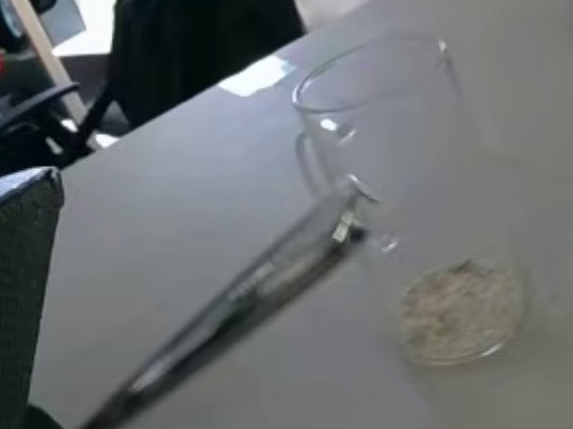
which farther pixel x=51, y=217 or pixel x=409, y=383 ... pixel x=409, y=383
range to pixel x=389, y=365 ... 35.7 cm
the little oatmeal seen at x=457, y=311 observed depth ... 35.6 cm
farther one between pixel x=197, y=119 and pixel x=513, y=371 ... pixel x=197, y=119
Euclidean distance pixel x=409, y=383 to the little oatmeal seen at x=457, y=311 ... 3.9 cm
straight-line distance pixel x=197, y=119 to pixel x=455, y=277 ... 41.7 cm
